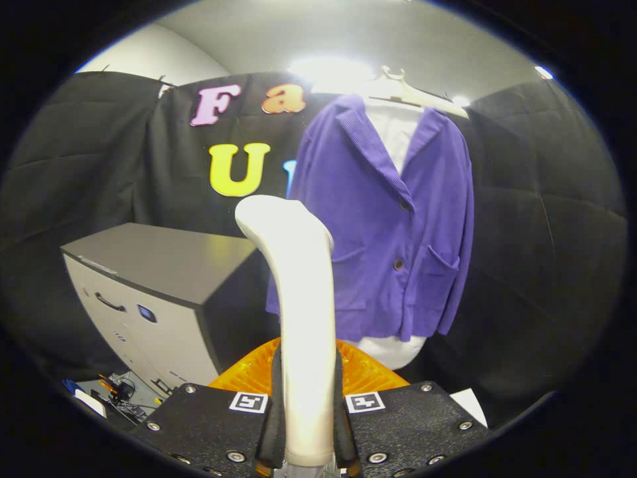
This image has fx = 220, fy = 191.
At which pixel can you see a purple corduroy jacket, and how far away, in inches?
column 392, row 226, 16.2 inches
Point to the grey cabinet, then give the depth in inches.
column 162, row 299, 9.8 inches
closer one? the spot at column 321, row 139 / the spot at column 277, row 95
I'd say the spot at column 321, row 139.
